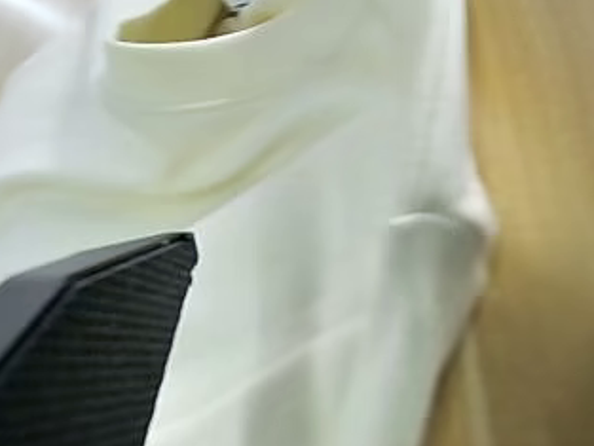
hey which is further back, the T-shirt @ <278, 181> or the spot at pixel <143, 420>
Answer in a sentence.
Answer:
The T-shirt @ <278, 181> is the farther one.
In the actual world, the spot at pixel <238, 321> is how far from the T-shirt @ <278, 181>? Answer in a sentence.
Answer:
It's about 42 mm.
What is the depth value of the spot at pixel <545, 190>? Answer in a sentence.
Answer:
The depth is 118 mm.
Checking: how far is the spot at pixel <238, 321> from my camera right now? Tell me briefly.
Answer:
170 mm, roughly.
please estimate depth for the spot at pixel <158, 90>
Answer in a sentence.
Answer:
Its depth is about 210 mm.
